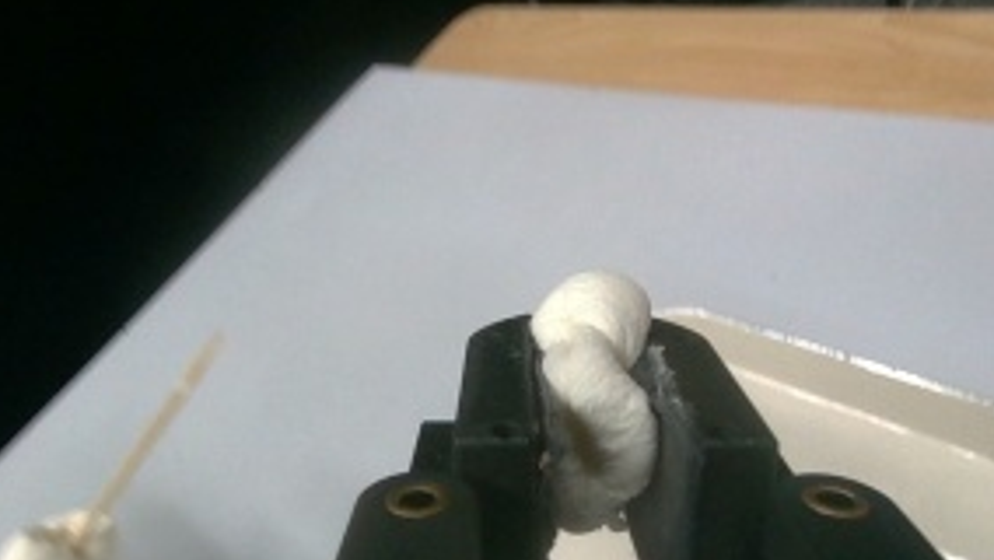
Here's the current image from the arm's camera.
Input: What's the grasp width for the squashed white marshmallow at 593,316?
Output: Approximately 1.1 cm
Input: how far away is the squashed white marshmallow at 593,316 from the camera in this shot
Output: Approximately 10.2 cm
